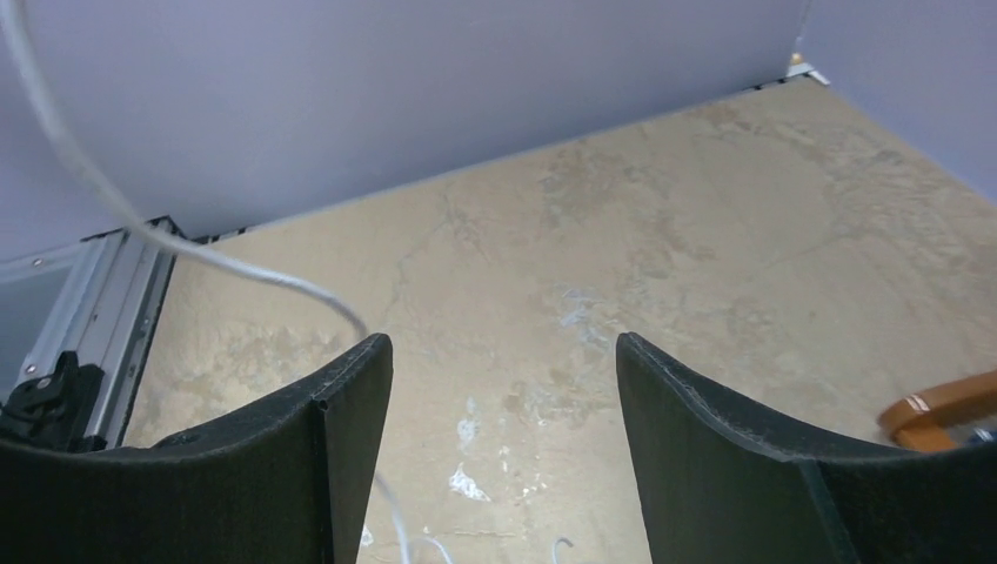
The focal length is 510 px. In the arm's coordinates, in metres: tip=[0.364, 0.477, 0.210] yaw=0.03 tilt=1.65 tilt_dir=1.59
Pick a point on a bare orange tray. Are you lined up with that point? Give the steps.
Bare orange tray: at (929, 422)
Where the gripper would land, going straight down: (557, 548)
Gap right in the picture ≈ 0.206 m
Gap up in the picture ≈ 0.043 m
Picture right, in the arm's axes = (cos(yaw), sin(yaw)) = (cos(0.03), sin(0.03)) = (1.000, 0.030)
Picture up, in the arm's axes = (-sin(yaw), cos(yaw)) = (-0.030, 1.000)
Move = gap right × picture right + gap up × picture up = 0.206 × (1.000, 0.030) + 0.043 × (-0.030, 1.000) = (0.205, 0.049) m
Goal = tip + move = (0.364, 0.477) + (0.205, 0.049) = (0.569, 0.526) m
Length of the move = √(0.205² + 0.049²) = 0.211 m
Lined up (within 0.02 m)? 0.211 ≥ 0.02, so no
